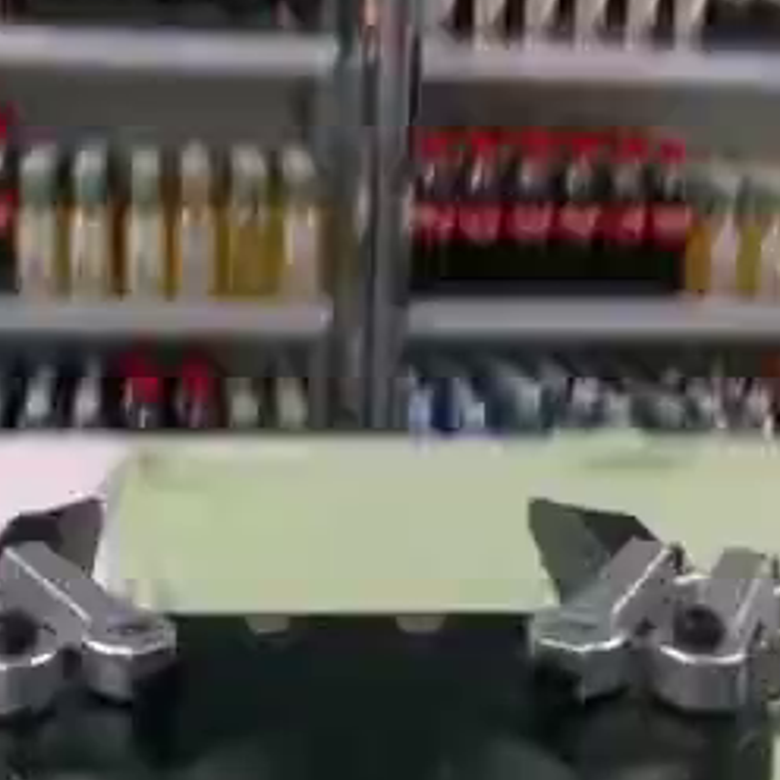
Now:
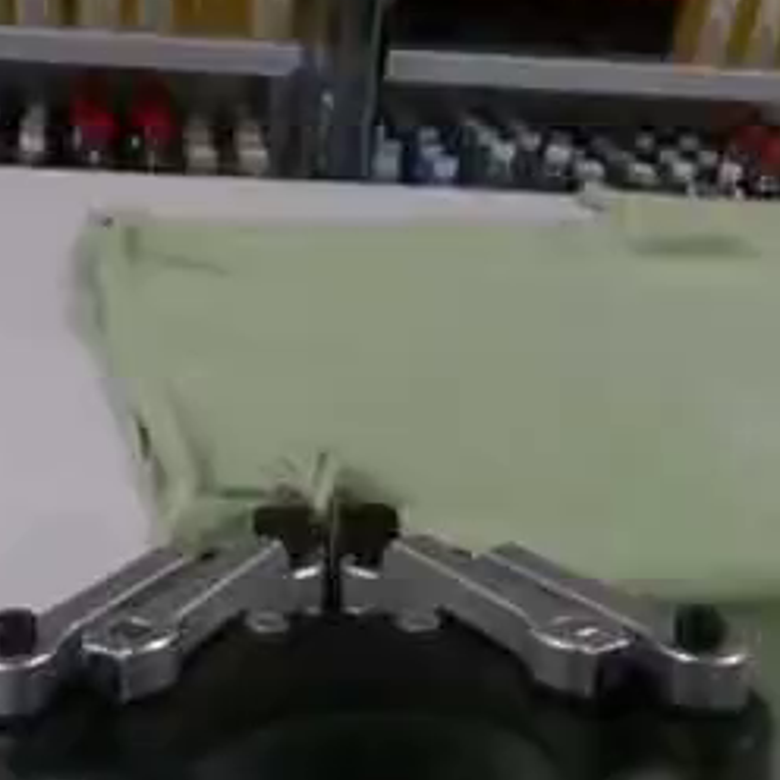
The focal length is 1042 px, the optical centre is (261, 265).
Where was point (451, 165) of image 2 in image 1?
[480, 408]
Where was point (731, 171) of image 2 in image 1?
[757, 402]
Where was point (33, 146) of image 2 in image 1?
[87, 407]
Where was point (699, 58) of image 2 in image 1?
[711, 296]
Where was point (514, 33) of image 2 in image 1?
[529, 283]
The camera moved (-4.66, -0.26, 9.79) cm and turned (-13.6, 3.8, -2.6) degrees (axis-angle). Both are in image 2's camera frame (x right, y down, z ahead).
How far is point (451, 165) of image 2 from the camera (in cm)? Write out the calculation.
Match in image 1: (480, 408)
Lens distortion: small
With the camera's turn undone = (480, 408) rotated by (13.6, -3.8, 2.6) degrees = (407, 167)
Parallax in x = 407 - 451 = -44 px
Pixels from centre = 407 - 261 = 146 px
Depth = (focal length · move right - pixels from centre · move ahead) / parallax = (1042 · (-4.66) - 146 · 9.79) / (-44) = (-4855.72 - 1429.34) / (-44) = -6285.06 / (-44) = 142.8 cm
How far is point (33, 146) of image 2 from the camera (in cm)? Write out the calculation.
Match in image 1: (87, 407)
Lens distortion: small
With the camera's turn undone = (87, 407) rotated by (13.6, -3.8, 2.6) degrees = (15, 149)
Parallax in x = 15 - 33 = -18 px
Pixels from centre = 15 - 261 = -246 px
Depth = (focal length · move right - pixels from centre · move ahead) / parallax = (1042 · (-4.66) - (-246) · 9.79) / (-18) = (-4855.72 - (-2408.34)) / (-18) = -2447.38 / (-18) = 136.0 cm
